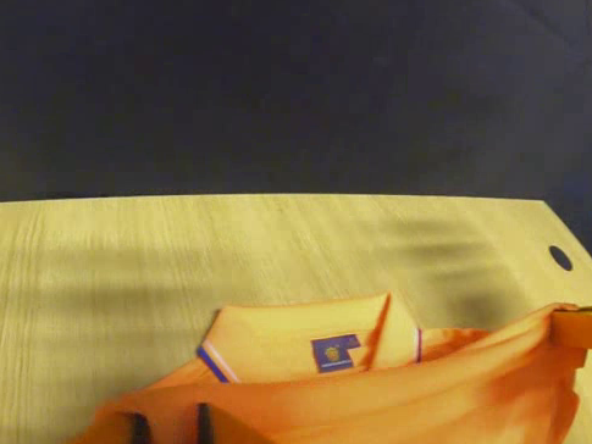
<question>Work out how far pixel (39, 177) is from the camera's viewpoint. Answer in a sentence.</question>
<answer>The image puts pixel (39, 177) at a depth of 11.9 inches.</answer>
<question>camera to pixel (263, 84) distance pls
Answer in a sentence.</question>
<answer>Pixel (263, 84) is at a depth of 12.3 inches.</answer>
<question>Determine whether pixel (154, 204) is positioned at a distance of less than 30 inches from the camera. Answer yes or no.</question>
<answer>Yes.</answer>
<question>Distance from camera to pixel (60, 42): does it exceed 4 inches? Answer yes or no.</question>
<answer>Yes.</answer>
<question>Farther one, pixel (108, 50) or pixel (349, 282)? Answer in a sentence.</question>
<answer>Comparing pixel (349, 282) and pixel (108, 50), the more distant object is pixel (349, 282).</answer>
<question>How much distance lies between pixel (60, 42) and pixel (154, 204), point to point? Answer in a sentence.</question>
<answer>The 3D distance between pixel (60, 42) and pixel (154, 204) comes to 8.0 inches.</answer>
